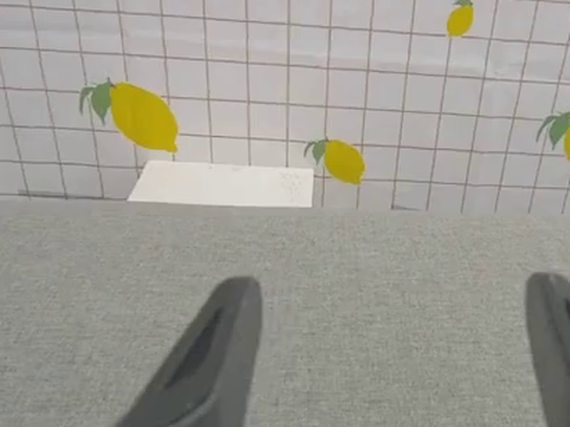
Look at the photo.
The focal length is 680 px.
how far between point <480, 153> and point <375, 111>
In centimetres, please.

The real-world distance between point <480, 153> and point <375, 111> is approximately 14.4 cm.

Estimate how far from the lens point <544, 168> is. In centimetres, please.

In this image, the depth of point <544, 168> is roughly 84.4 cm.

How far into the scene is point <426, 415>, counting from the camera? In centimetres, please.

The depth at point <426, 415> is 24.4 cm.

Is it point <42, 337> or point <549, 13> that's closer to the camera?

Between point <42, 337> and point <549, 13>, the one closer to the camera is point <42, 337>.

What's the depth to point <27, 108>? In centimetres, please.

The camera sees point <27, 108> at a depth of 84.8 cm.

